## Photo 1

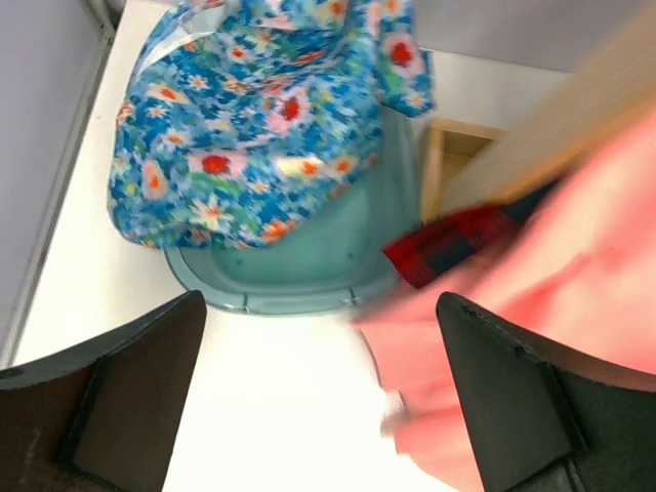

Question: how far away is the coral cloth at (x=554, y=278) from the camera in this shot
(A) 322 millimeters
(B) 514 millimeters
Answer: A

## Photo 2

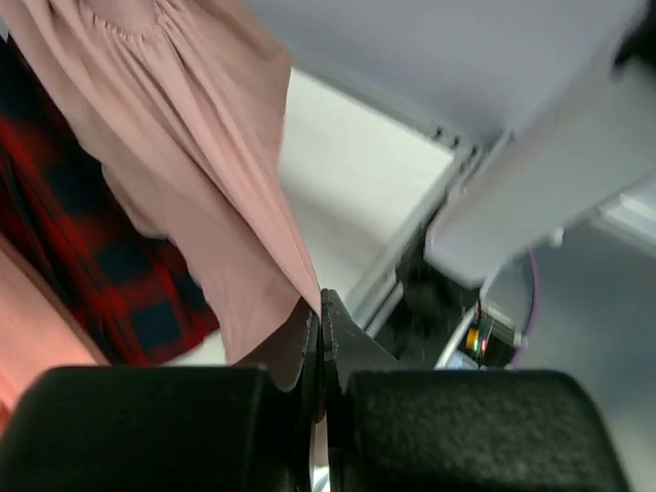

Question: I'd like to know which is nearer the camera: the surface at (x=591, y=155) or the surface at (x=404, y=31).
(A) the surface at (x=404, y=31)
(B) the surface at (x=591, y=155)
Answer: B

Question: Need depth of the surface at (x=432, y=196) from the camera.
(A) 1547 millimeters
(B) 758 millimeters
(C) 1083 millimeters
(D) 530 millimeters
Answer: D

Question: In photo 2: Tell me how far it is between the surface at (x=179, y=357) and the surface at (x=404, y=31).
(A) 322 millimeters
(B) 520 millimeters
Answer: B

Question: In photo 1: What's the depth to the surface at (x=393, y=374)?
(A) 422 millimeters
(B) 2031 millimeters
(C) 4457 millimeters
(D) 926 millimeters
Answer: A

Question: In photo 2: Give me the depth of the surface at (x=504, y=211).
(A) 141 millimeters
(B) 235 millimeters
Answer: B

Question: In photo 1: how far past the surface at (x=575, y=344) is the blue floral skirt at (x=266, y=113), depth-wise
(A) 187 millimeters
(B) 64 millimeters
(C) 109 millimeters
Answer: B

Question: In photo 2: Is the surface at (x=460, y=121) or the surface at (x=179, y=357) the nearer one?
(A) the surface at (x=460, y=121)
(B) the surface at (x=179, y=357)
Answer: B

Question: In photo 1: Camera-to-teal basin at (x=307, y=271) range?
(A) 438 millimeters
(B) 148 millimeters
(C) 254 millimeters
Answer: A

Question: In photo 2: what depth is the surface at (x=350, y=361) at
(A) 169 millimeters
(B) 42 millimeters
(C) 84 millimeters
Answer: C

